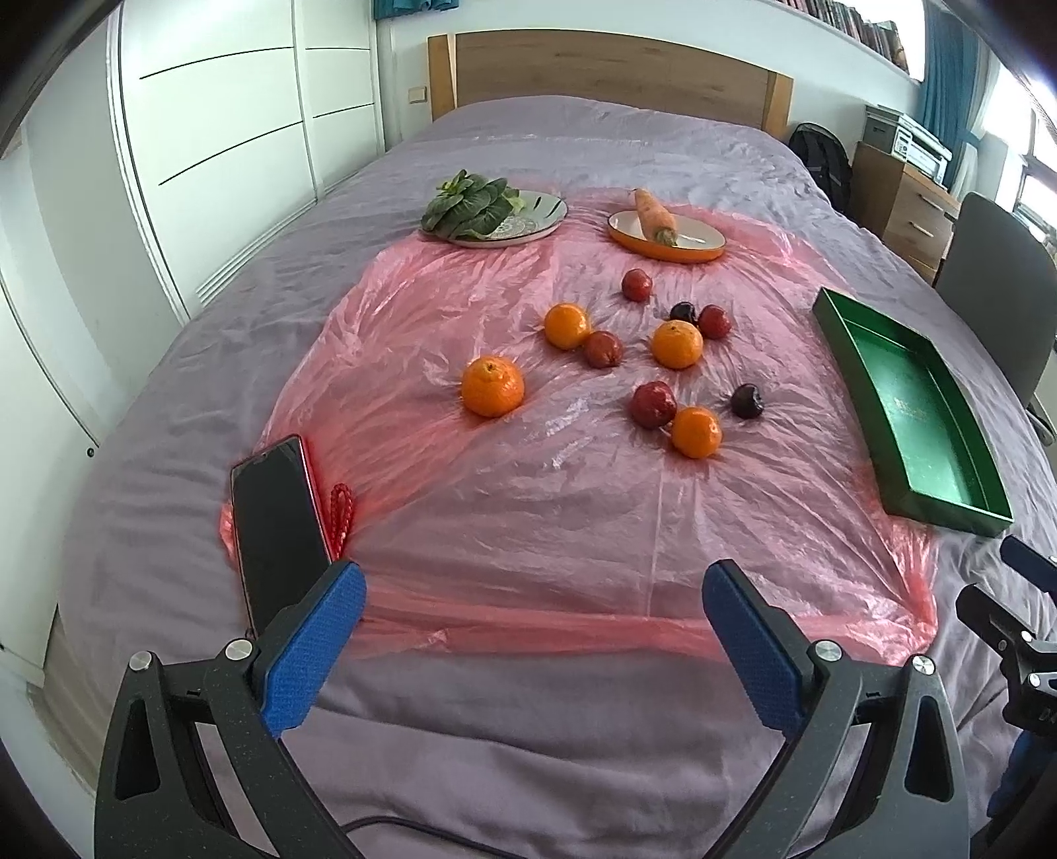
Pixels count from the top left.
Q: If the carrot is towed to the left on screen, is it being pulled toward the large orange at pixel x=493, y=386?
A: yes
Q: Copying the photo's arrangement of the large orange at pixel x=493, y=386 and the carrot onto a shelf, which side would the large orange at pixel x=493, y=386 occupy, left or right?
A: left
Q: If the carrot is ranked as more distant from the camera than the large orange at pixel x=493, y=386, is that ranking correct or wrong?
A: correct
